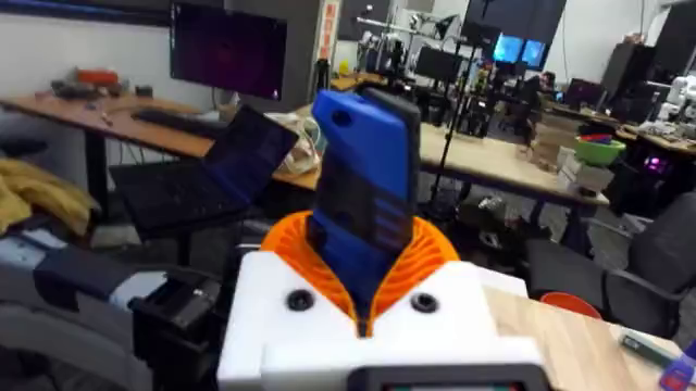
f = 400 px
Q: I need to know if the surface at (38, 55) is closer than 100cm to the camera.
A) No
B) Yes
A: A
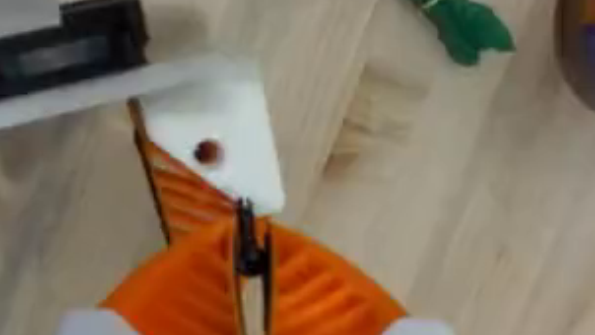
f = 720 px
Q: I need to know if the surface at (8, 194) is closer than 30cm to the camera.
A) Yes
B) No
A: B
